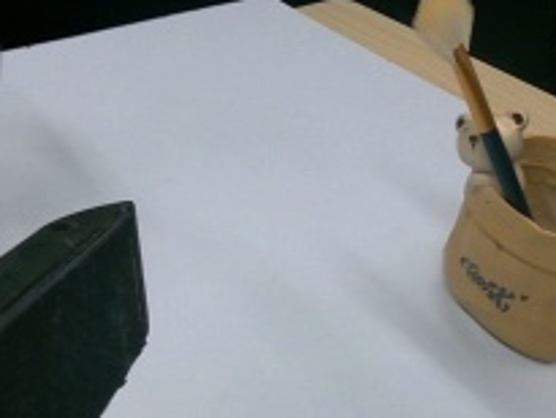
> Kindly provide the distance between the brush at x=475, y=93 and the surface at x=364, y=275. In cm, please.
13
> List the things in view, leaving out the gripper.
Tan pot, bear figure, brush, white sheet, wooden surface
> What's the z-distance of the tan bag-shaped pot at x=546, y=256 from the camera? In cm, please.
22
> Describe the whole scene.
A large white sheet covers most of a light wooden surface. On the right is a tan pot with dark lettering and a small bear figure on it, holding a brush with a blue and brown handle. A dark, blocky shape, probably part of the gripper, reaches in from the lower left.
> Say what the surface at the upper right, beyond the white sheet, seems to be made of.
It seems to be made of light-colored wood.
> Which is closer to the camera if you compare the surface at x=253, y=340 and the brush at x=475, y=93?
brush at x=475, y=93
